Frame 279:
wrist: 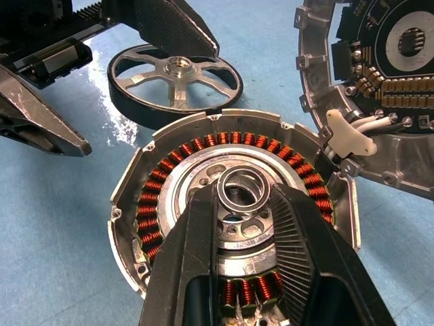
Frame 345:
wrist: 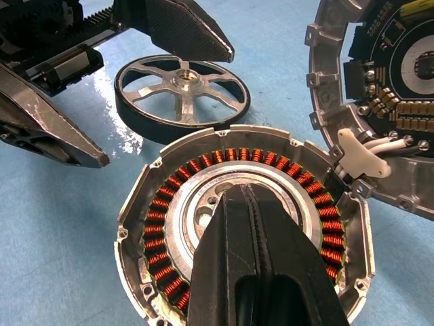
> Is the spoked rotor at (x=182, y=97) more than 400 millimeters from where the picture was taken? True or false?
False.
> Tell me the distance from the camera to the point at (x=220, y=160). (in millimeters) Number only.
131
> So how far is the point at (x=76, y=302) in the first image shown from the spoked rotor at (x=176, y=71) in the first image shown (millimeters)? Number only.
134
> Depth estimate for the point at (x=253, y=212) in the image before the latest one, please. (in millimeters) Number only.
101
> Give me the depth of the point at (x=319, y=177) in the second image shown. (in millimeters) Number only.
125
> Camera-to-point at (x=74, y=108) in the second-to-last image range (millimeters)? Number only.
204
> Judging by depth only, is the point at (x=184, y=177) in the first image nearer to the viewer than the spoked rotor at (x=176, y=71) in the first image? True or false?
True.
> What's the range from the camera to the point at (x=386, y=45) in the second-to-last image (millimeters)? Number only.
88
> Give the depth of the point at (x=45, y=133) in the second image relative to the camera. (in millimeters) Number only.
96
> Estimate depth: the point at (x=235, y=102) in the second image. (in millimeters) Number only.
170
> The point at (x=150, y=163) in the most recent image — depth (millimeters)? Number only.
171
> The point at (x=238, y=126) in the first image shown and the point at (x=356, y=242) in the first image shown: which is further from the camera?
point at (x=238, y=126) in the first image shown
